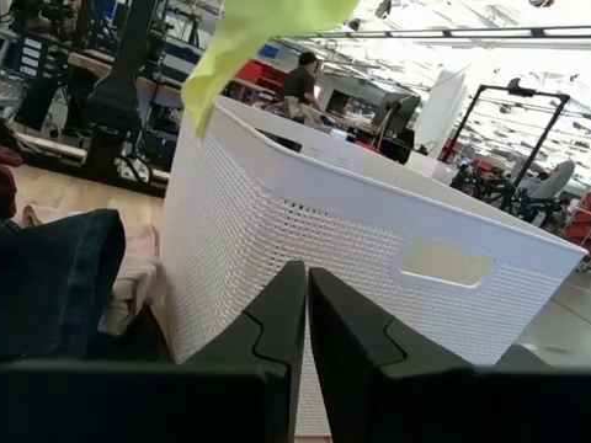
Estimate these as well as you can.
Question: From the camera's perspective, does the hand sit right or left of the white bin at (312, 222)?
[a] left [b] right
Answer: a

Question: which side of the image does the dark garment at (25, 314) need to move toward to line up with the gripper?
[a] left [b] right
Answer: b

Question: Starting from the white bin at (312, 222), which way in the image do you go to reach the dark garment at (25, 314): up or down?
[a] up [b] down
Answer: b

